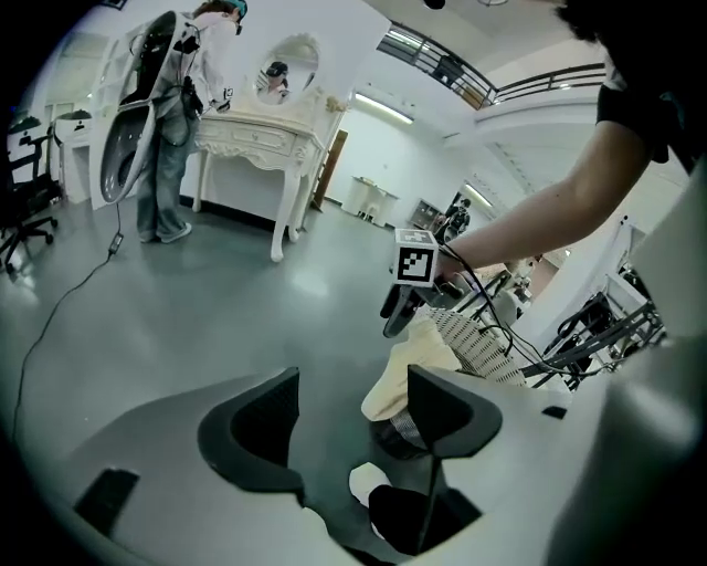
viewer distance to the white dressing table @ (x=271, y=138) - 0.627 m
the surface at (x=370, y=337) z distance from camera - 0.842 m
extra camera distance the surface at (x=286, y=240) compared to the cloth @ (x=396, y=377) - 0.986 m
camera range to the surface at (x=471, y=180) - 3.704 m
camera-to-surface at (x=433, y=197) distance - 3.597 m
